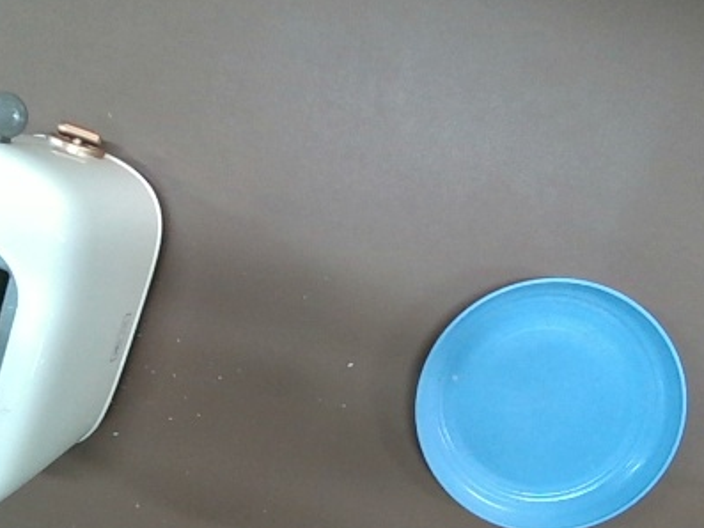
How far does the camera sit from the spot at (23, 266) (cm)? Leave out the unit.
36.4
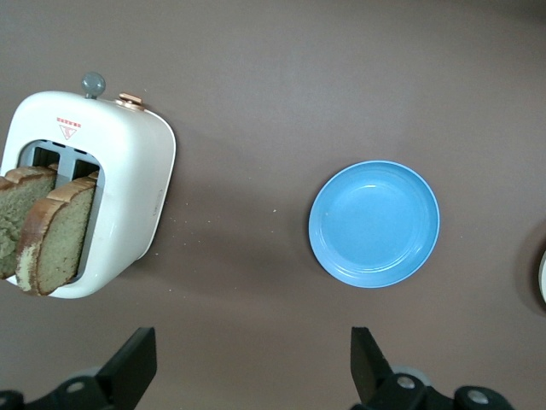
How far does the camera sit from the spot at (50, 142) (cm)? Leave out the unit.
33.5
